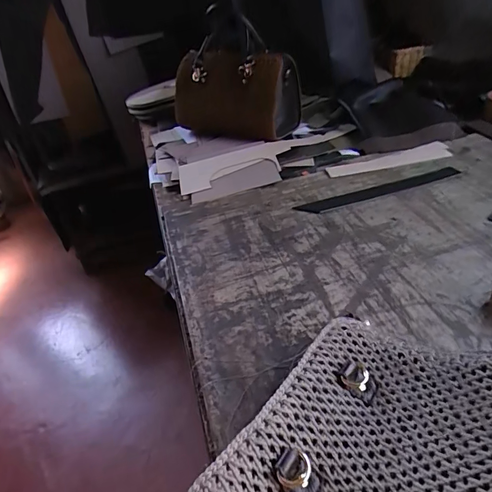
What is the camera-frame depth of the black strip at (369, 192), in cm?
66.4
